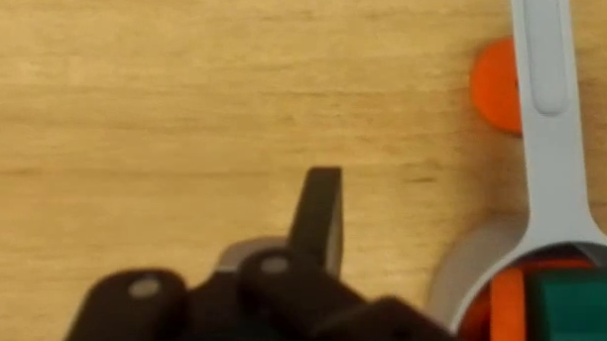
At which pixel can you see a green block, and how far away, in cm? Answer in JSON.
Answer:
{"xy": [604, 315], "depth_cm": 21.2}

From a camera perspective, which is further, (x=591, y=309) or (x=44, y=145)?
(x=44, y=145)

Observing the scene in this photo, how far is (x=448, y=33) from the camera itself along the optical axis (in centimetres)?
27.2

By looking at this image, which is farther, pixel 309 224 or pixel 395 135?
pixel 395 135

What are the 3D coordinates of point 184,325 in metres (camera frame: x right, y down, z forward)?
(-0.017, 0.023, 0.112)

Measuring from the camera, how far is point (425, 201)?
28.4 cm

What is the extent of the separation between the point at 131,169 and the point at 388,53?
0.345 ft

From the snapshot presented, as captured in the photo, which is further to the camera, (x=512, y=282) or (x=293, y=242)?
(x=512, y=282)

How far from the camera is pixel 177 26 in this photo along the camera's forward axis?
272mm

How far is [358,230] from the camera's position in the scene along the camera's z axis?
0.286 m

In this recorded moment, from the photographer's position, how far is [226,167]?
0.924ft

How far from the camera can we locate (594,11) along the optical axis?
0.271 metres

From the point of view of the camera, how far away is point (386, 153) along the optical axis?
0.281m

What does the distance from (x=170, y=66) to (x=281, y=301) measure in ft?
0.594

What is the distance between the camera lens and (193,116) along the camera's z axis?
0.278 m

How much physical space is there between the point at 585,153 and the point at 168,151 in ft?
0.534

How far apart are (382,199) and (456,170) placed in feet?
0.103

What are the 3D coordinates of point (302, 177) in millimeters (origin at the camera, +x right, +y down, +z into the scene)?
(0, 3, 282)
